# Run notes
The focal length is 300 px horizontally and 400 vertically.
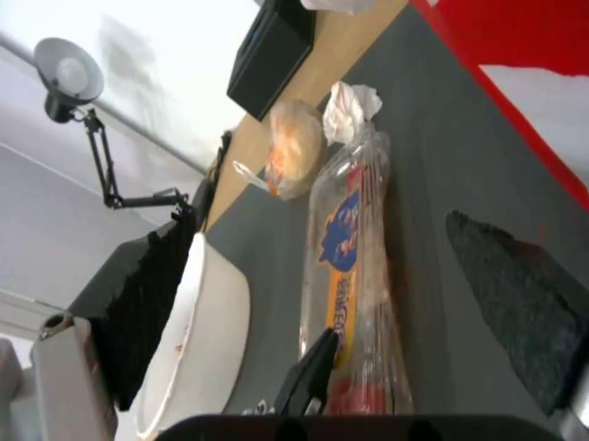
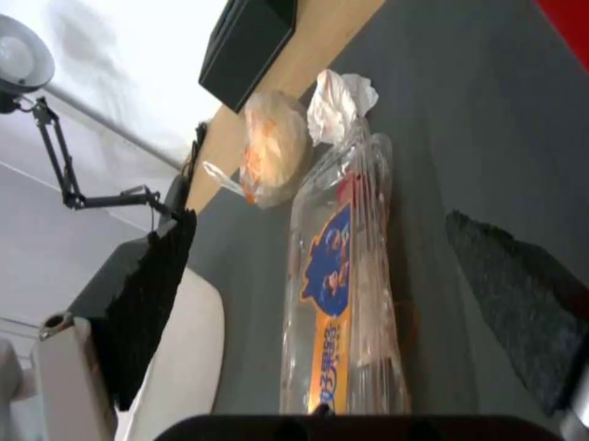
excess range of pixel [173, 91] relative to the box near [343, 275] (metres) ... 0.607
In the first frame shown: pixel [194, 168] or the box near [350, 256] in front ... box near [350, 256]
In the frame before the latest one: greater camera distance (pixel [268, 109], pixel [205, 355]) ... pixel [268, 109]
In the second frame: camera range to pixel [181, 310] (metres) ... 0.348
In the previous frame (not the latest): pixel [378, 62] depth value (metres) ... 0.379
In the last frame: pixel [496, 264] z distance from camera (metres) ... 0.093
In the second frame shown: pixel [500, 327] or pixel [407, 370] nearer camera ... pixel [500, 327]
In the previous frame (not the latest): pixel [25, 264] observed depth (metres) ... 0.975
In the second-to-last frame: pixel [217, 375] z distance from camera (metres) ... 0.397
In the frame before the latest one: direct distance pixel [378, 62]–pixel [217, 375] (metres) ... 0.370
